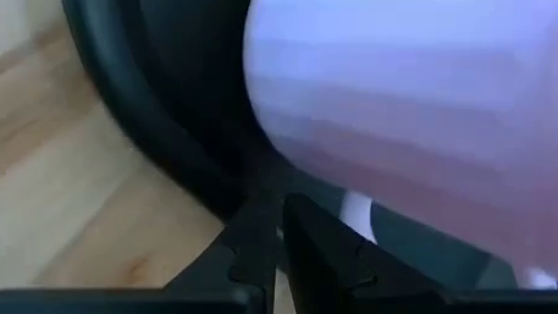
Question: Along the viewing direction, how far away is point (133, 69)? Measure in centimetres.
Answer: 9.7

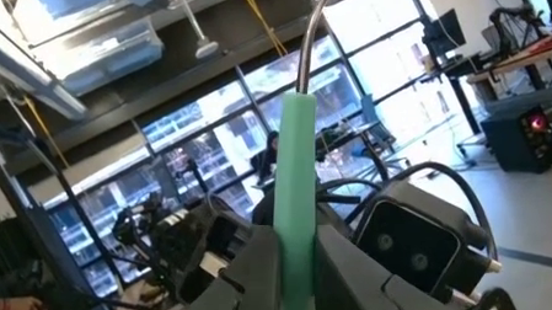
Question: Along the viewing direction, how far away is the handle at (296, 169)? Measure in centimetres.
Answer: 10.4

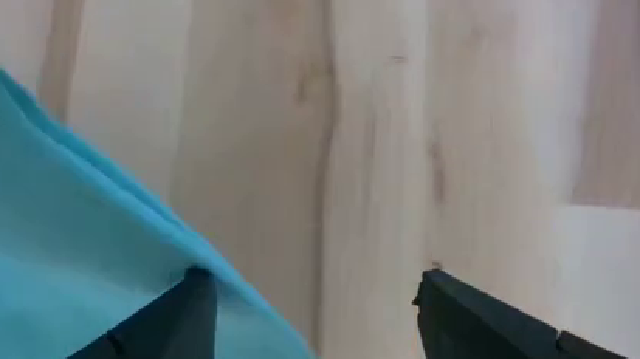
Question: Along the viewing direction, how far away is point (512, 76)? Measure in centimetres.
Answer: 18.4

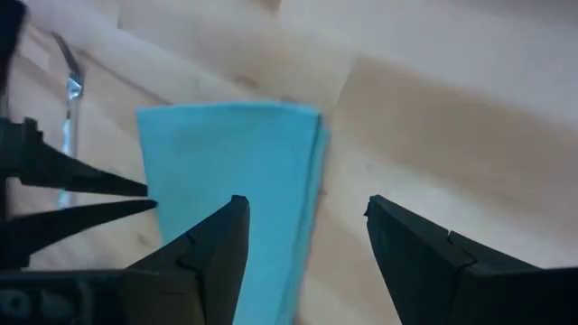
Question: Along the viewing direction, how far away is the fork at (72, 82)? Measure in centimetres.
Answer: 31.5

